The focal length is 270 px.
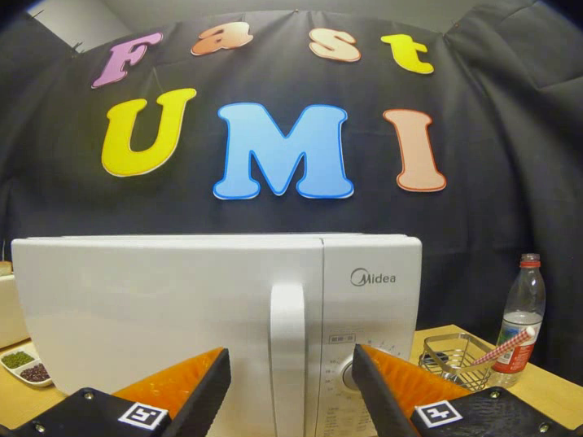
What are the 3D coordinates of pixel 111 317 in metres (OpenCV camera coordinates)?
(-0.137, 0.081, 0.154)

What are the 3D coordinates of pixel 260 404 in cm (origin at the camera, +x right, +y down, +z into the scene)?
(-2.4, 15.6, 14.9)

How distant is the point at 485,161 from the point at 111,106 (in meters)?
1.181

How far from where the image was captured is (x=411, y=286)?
160mm

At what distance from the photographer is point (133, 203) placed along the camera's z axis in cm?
60.2

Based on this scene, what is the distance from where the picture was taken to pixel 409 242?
0.163 meters

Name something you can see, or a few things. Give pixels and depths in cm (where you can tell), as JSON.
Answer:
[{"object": "water bottle", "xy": [521, 316]}, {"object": "wire basket", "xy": [456, 358]}, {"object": "white microwave", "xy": [156, 308], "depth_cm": 15.5}]

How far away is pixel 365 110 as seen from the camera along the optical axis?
0.660m

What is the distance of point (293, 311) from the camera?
14.3 cm

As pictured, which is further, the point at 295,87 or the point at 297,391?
the point at 295,87

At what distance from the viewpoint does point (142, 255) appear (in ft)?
0.518

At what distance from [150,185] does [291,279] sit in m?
0.595

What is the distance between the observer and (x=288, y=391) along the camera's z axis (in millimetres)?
138

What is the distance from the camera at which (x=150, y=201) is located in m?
0.604

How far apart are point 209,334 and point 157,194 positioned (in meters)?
0.556

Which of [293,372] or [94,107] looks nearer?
[293,372]

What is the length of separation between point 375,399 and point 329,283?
85 millimetres

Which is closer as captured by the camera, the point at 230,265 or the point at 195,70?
the point at 230,265
